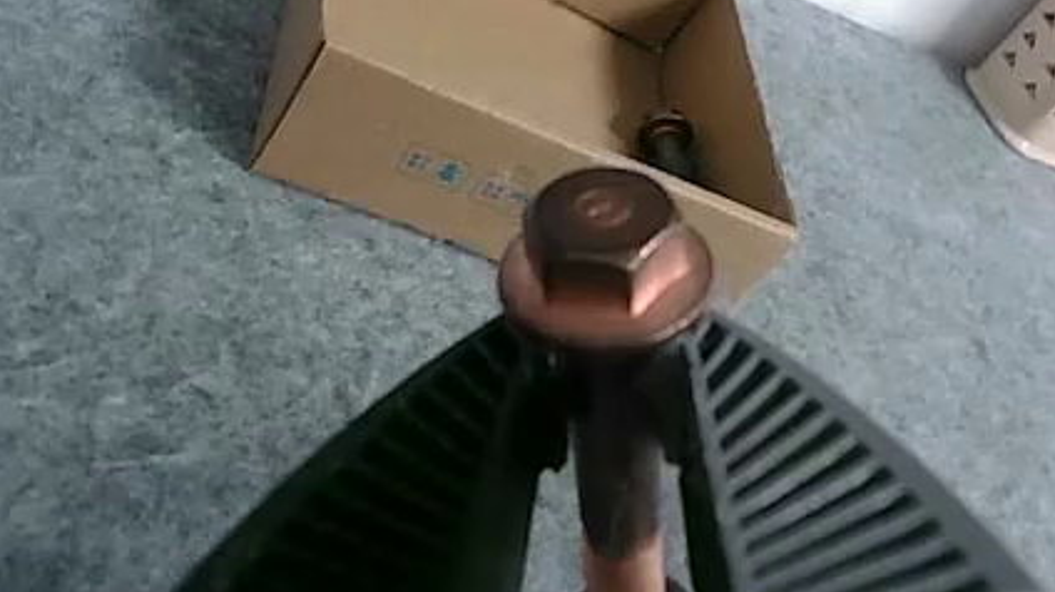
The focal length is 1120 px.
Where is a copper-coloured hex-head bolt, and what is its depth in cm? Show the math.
Location: (605, 272)
Edge pixels: (526, 222), (702, 310)
Size in pixels = sqrt((702 - 526)^2 + (310 - 222)^2) = 197 px
Real size ≈ 2.0 cm
Depth = focal length * real size / size in pixels = 1120 * 2.0 / 197 = 11.4 cm
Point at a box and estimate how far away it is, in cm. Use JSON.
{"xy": [488, 21], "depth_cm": 41.5}
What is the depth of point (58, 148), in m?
0.27
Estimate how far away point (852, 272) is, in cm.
44.7
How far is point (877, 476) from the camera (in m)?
0.10
